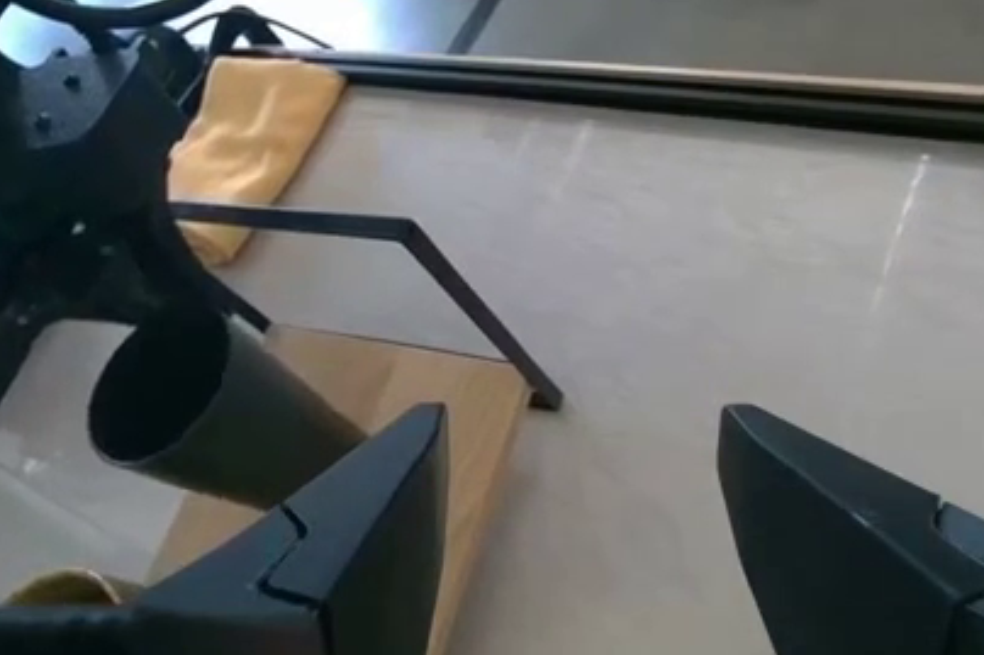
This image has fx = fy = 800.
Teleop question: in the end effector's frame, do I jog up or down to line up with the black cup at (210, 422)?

down

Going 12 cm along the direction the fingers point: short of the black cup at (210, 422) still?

yes

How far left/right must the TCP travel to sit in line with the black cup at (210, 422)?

left by 14.0 cm

